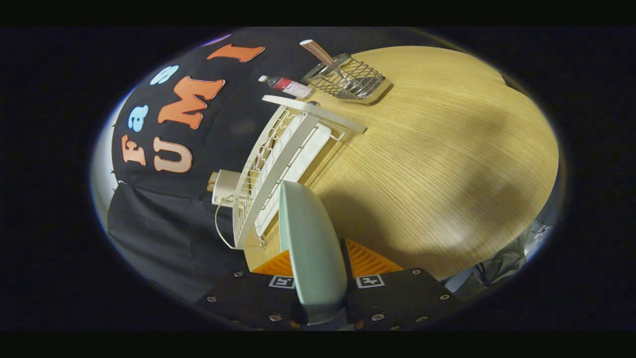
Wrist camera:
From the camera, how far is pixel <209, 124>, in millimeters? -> 577 millimeters
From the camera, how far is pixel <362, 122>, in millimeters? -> 209 millimeters
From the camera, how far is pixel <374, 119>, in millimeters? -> 191 millimeters
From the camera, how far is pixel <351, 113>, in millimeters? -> 232 millimeters
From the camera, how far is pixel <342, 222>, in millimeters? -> 191 millimeters
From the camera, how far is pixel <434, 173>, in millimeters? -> 118 millimeters
